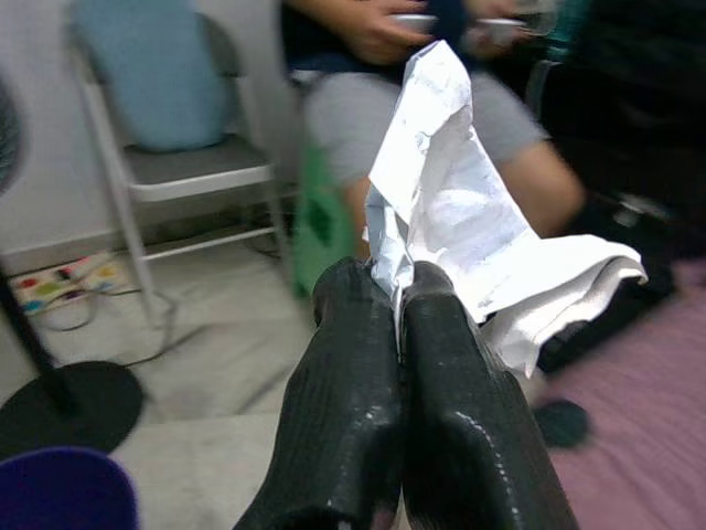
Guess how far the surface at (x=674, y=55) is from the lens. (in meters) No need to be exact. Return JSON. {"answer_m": 0.82}
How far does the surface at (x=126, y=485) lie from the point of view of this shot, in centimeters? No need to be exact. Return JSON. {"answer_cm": 57}
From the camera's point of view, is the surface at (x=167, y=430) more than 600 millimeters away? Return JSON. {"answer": true}
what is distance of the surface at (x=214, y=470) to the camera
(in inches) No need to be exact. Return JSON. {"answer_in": 34}
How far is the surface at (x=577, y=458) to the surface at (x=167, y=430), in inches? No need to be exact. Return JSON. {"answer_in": 31}
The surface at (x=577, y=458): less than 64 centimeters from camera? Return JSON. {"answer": true}
